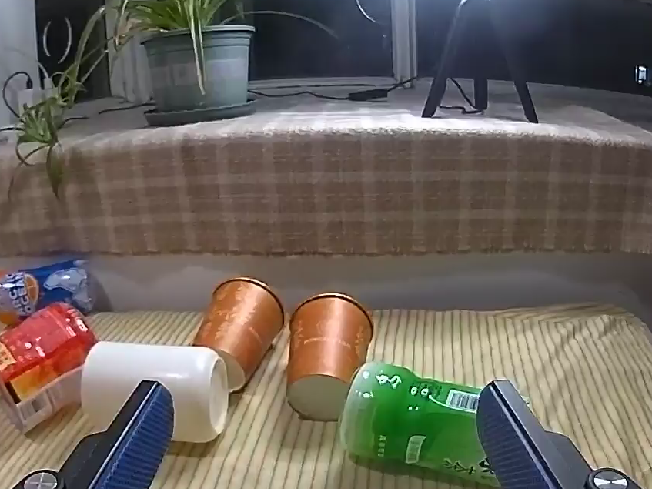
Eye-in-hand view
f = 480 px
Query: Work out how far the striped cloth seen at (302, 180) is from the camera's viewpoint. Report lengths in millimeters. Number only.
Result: 460
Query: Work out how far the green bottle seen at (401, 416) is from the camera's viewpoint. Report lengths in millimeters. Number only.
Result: 275
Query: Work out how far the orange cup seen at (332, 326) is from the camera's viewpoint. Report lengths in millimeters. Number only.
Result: 359
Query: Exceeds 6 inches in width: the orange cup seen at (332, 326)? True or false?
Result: false
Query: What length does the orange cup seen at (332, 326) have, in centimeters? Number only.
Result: 10.1
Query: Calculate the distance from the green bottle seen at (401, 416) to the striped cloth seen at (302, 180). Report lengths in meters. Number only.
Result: 0.263
